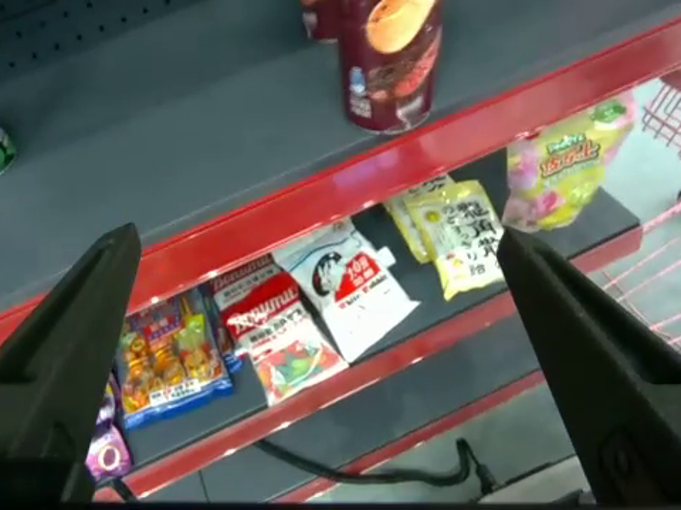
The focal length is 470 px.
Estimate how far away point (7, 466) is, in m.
0.066
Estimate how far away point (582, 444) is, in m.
0.098
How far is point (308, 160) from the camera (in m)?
0.338
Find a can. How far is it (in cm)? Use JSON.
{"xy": [390, 29], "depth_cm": 27.3}
